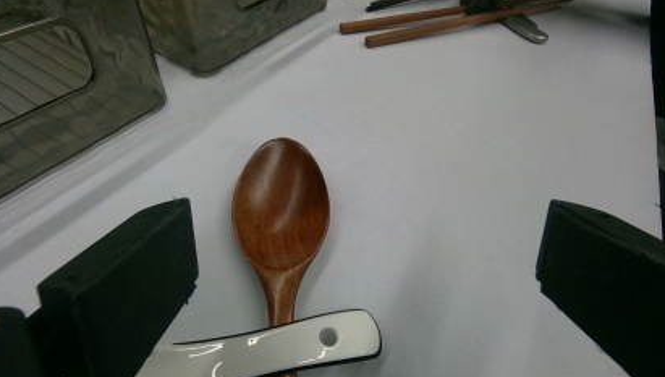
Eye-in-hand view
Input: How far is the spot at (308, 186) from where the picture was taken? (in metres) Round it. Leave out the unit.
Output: 0.16
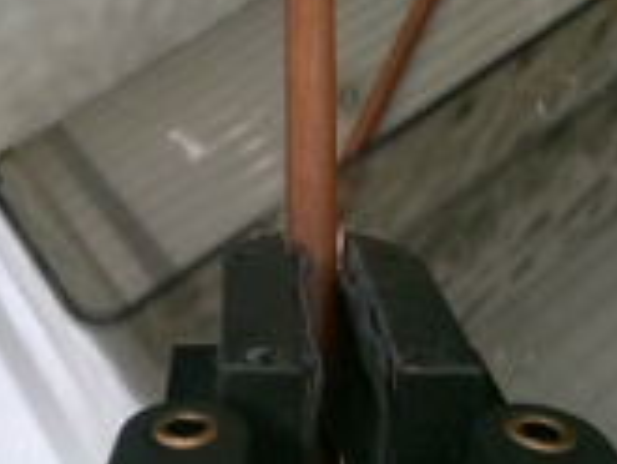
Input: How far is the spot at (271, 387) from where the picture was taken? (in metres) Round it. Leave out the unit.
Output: 0.07
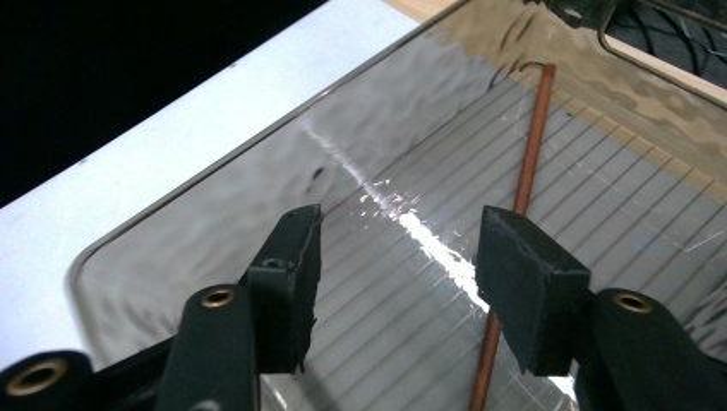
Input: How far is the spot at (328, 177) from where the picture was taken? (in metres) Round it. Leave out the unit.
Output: 0.19
